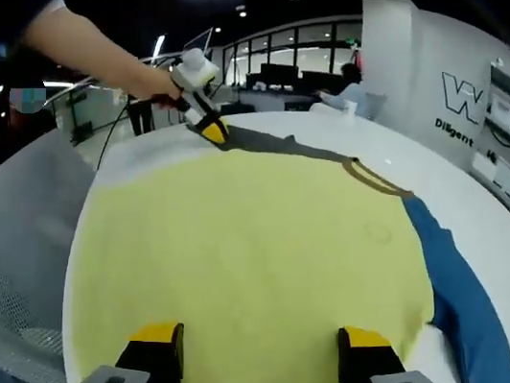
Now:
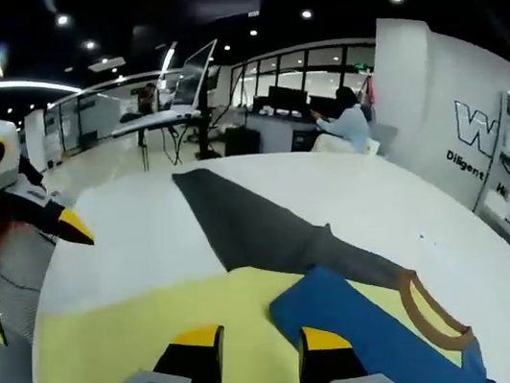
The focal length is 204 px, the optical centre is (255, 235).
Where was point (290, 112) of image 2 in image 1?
[283, 87]
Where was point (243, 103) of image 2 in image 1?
[236, 81]
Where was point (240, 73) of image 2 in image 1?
[232, 53]
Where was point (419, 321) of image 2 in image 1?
[361, 177]
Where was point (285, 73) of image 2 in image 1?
[276, 51]
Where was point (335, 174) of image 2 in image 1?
[311, 121]
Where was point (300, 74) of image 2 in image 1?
[291, 51]
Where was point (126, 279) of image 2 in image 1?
[164, 165]
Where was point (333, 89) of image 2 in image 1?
[325, 65]
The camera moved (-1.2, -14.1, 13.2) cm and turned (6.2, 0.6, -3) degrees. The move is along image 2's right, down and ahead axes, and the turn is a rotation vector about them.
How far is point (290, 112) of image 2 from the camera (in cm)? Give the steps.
In image 1: (283, 87)
Lens distortion: too large to triangulate
Estimated depth ≈ 240.5 cm
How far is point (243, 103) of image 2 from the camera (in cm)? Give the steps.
In image 1: (236, 81)
Lens distortion: too large to triangulate
Estimated depth ≈ 519.8 cm
